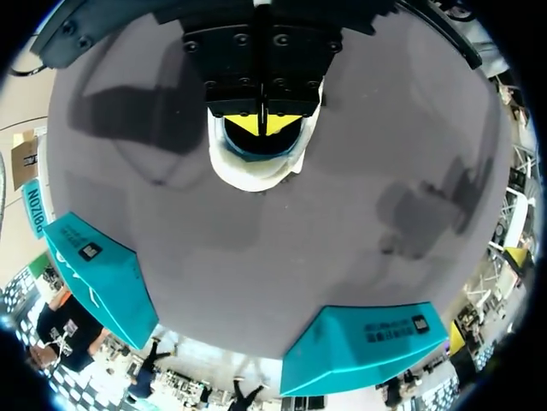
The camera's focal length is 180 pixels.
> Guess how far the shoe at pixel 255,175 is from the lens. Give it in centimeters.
11.2 centimeters.
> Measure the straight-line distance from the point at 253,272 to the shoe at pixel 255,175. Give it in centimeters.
21.3 centimeters.
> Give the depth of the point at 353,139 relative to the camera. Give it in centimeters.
19.2 centimeters.
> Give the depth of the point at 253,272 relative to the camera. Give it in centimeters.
27.7 centimeters.
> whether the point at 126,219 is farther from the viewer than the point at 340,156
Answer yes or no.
Yes.
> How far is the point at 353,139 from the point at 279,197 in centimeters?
12.2 centimeters.
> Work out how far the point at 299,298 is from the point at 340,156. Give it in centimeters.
24.8 centimeters.
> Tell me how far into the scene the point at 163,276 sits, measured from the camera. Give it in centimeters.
32.1 centimeters.
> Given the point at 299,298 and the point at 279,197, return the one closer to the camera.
The point at 279,197.
